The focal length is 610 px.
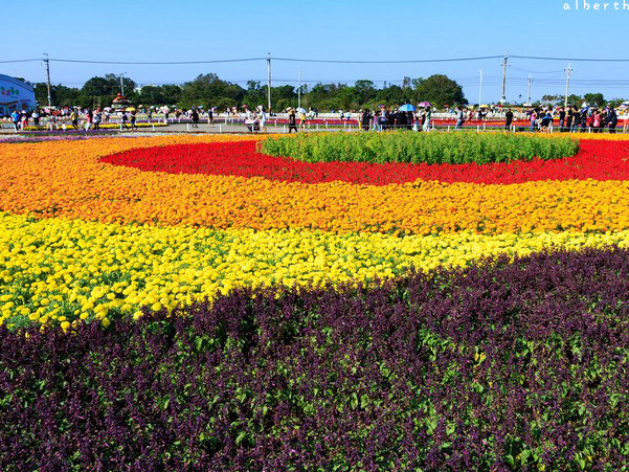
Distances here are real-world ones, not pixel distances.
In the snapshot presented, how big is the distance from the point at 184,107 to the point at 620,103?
54.6 metres

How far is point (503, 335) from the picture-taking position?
365cm

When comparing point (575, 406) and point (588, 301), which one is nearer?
point (575, 406)

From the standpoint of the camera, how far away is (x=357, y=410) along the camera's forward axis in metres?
2.91

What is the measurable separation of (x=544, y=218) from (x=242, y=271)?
4020 mm

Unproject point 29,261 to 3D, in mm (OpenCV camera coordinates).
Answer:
(-2688, 239, 5876)

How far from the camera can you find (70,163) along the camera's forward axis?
13101 mm

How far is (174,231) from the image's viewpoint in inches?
277

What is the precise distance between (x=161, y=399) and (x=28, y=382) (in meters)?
0.76

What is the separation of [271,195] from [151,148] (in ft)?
27.5

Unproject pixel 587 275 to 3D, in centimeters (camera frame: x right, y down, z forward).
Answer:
(217, 32, 471)

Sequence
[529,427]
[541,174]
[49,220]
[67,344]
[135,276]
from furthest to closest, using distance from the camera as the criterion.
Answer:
1. [541,174]
2. [49,220]
3. [135,276]
4. [67,344]
5. [529,427]

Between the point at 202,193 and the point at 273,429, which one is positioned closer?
the point at 273,429

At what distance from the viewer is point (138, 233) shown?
7.15 metres

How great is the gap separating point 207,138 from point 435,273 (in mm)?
16818

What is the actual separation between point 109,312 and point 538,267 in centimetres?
336

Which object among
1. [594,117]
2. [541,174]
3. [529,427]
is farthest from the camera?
[594,117]

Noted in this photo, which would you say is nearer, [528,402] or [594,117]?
[528,402]

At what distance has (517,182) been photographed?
9800 mm

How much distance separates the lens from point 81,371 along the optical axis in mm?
3464

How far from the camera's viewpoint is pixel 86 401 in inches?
126

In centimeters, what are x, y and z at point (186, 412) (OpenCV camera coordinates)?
(-62, 86, 296)

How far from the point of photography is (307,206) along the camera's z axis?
819 cm
